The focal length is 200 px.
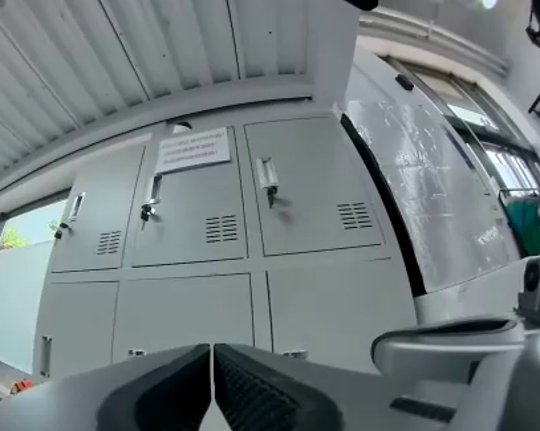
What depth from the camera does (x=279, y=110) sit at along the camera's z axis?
4.702 feet

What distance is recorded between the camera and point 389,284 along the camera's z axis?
0.378m

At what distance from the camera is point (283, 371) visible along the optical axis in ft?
0.210

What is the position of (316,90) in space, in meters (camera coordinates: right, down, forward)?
(0.367, -0.894, 1.408)

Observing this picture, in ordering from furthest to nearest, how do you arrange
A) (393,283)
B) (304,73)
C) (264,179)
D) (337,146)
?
1. (304,73)
2. (337,146)
3. (264,179)
4. (393,283)

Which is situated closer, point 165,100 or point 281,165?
point 281,165

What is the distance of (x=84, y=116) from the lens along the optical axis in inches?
47.06

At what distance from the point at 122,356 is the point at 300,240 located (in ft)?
1.423

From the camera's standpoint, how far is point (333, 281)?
374 mm

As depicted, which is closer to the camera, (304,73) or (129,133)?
(129,133)

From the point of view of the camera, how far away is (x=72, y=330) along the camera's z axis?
0.852ft

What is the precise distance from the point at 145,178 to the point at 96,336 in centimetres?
43.2

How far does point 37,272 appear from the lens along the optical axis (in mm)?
971

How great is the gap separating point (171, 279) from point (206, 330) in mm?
127

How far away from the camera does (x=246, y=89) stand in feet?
4.491

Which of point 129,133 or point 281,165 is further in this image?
point 129,133

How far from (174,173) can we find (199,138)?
0.475 feet

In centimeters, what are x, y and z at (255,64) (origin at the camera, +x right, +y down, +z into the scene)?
(-4.6, -113.9, 138.0)

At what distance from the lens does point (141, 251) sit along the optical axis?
0.379 m

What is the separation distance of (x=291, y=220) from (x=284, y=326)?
0.213m

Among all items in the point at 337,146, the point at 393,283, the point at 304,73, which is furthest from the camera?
the point at 304,73

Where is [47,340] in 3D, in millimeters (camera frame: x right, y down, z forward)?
(-527, 297, 229)

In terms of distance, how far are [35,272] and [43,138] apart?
1.353 metres
